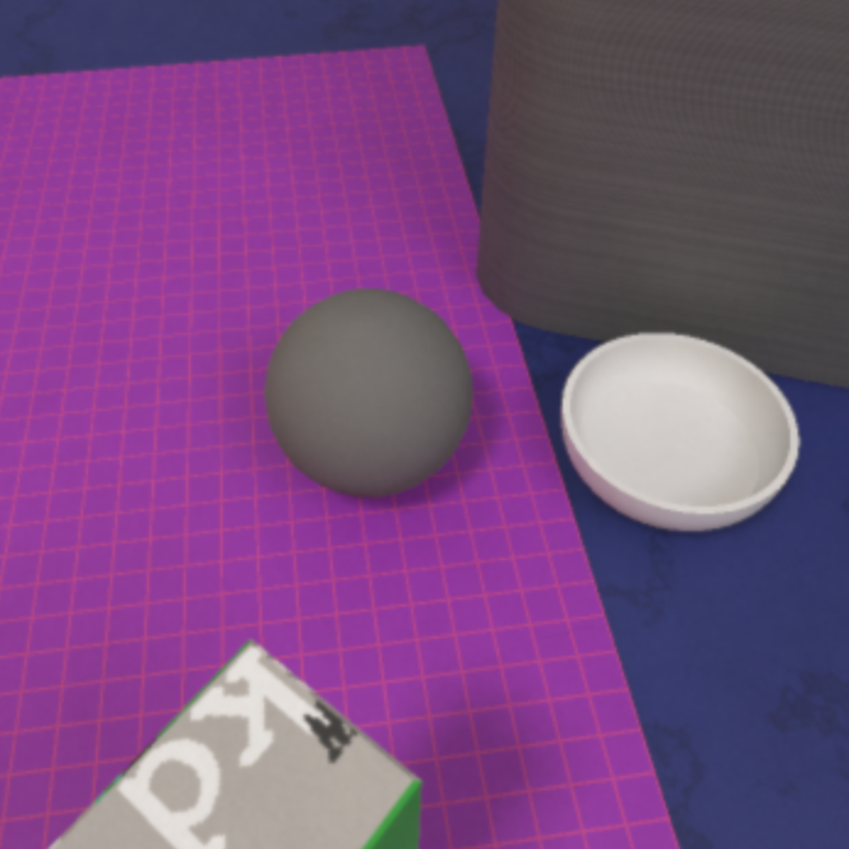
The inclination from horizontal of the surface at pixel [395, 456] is 78 deg.
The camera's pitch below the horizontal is 52 deg.
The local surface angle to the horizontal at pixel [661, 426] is 0 deg.
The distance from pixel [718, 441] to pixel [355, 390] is 12.9 cm.
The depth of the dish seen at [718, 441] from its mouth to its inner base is 1.7 cm.
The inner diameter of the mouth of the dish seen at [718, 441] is 6.7 cm.
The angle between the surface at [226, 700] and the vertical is 90 deg.
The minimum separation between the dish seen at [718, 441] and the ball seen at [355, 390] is 3.0 cm.
